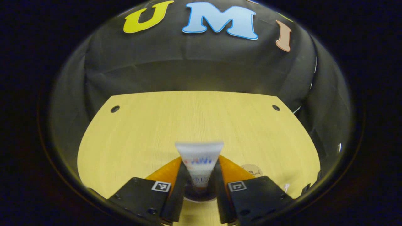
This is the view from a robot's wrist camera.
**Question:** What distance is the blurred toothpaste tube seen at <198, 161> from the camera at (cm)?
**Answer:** roughly 10.7 cm

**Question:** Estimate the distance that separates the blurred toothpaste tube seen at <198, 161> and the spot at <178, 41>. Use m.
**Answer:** roughly 0.589 m

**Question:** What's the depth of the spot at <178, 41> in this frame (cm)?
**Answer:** roughly 38.7 cm

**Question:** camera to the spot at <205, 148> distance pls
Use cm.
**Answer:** roughly 11.0 cm

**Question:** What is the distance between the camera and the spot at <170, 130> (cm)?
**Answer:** roughly 33.5 cm

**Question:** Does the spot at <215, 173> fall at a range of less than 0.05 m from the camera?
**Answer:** no

